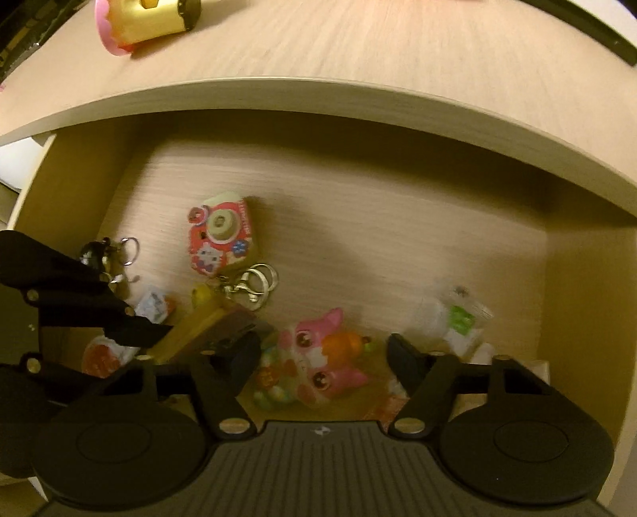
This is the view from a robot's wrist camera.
<question>Can you estimate how far the black keychain @ column 93, row 253 is from the spot at column 239, row 294? Round it. Tell me briefly.</question>
<answer>Roughly 14 cm.</answer>
<question>Can you estimate how far the spot at column 458, row 379 is from the spot at column 286, row 168? Round it. Tell me briefly.</question>
<answer>Roughly 18 cm.</answer>
<question>Can you estimate how far the spot at column 378, row 177 is from the spot at column 392, row 64? Round it. Tell me briefly.</question>
<answer>Roughly 11 cm.</answer>
<question>Can you estimate how far the spot at column 426, row 327 is from the spot at column 262, row 295? Round it. Tell me briefly.</question>
<answer>Roughly 10 cm.</answer>
<question>I need to know: is the black keychain @ column 93, row 253 over 10 cm from the camera? Write 1 for yes and 0 for no.</question>
<answer>1</answer>
<question>Does the camera see the spot at column 262, row 295 from a shorter distance than the spot at column 392, row 64? Write 1 for yes and 0 for no.</question>
<answer>0</answer>
<question>Is the spot at column 378, row 177 farther from the camera than the spot at column 458, row 379? Write 1 for yes and 0 for no.</question>
<answer>1</answer>
